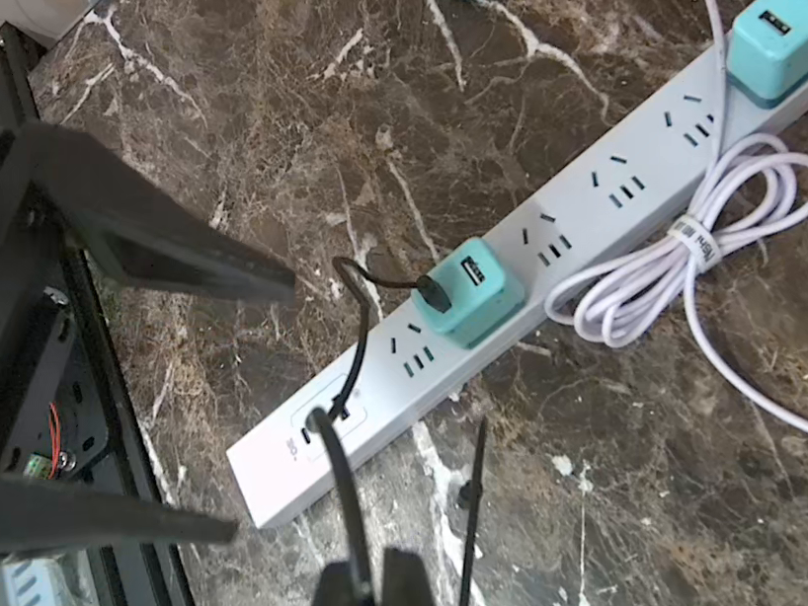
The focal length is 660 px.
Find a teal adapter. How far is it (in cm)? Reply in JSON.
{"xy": [467, 293], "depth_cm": 28.1}
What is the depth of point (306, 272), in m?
0.411
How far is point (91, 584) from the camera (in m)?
0.409
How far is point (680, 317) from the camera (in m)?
0.315
